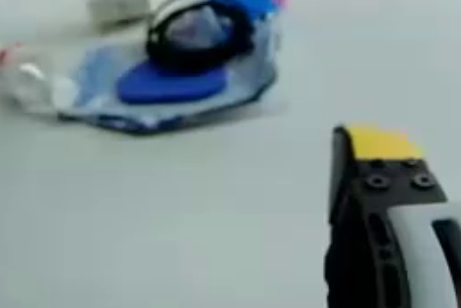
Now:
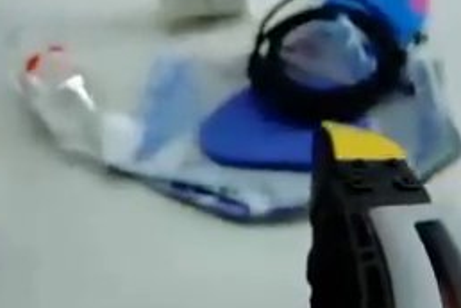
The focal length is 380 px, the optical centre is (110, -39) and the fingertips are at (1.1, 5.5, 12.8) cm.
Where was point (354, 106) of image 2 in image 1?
[213, 61]
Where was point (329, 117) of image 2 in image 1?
[204, 72]
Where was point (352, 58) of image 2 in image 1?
[212, 32]
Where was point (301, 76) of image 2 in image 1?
[179, 47]
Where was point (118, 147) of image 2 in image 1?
[64, 98]
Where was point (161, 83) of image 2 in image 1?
[90, 62]
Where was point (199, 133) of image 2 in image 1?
[116, 86]
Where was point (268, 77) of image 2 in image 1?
[160, 51]
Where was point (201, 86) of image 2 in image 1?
[116, 61]
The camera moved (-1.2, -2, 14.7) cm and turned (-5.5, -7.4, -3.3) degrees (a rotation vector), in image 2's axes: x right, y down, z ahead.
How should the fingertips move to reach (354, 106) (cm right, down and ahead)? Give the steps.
Match in image 1: (213, 61)
Lens distortion: too large to triangulate
Depth ≈ 18.0 cm
Right of the camera ≈ 14.5 cm
Down from the camera ≈ 8.6 cm
From the fingertips = (right, down, depth) - fingertips = (14.5, 8.6, 18.0) - (1.1, 5.5, 12.8) = (13.4, 3.1, 5.2) cm
Is that point where the fingertips would close? no
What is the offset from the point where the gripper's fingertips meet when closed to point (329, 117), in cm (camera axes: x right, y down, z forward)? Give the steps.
Match in image 1: (204, 72)
Lens distortion: too large to triangulate
Depth ≈ 18.7 cm
Right of the camera ≈ 13.2 cm
Down from the camera ≈ 9.4 cm
From the fingertips = (right, down, depth) - fingertips = (13.2, 9.4, 18.7) - (1.1, 5.5, 12.8) = (12.1, 3.9, 5.9) cm
Is that point where the fingertips would close? no
